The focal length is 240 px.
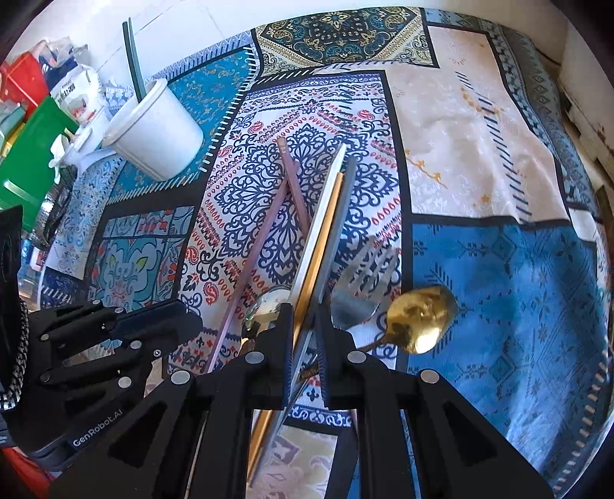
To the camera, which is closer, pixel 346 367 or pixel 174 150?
pixel 346 367

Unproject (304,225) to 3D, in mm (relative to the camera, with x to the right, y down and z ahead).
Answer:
(2, -18, 153)

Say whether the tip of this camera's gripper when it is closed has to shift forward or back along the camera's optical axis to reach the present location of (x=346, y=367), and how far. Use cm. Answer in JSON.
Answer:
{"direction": "back", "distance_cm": 5.6}

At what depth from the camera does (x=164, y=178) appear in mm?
223

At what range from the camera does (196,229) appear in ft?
0.61

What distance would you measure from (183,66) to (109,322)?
16.07 inches

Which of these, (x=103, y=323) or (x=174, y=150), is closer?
(x=103, y=323)

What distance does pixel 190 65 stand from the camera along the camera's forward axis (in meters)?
0.27

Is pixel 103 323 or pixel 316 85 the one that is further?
pixel 316 85

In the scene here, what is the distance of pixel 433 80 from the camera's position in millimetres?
175

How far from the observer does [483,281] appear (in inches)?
4.35

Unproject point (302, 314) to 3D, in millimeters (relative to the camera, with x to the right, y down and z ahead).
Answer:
(1, 32, 123)

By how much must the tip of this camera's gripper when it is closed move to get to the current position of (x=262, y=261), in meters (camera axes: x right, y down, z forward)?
(-0.027, -0.032, 0.030)

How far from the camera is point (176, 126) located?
190mm

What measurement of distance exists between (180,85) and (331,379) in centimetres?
47.0

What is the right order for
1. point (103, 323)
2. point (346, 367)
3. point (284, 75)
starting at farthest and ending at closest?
point (284, 75) > point (103, 323) > point (346, 367)

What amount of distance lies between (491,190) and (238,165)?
8.25 inches

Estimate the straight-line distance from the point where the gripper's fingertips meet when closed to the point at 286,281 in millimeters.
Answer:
29

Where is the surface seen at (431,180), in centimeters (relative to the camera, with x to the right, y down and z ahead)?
(9.0, -5.0, 14.0)

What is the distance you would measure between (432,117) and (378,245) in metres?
0.14

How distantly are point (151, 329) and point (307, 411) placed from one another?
0.10 m

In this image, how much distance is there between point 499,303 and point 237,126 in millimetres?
277

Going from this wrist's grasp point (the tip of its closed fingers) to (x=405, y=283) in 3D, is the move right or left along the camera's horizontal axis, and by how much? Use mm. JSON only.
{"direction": "right", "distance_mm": 60}

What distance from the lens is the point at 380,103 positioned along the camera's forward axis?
180 millimetres

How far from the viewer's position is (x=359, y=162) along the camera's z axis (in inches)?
6.31

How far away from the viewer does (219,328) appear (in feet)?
0.50

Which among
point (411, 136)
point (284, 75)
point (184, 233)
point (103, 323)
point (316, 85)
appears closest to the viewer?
point (103, 323)
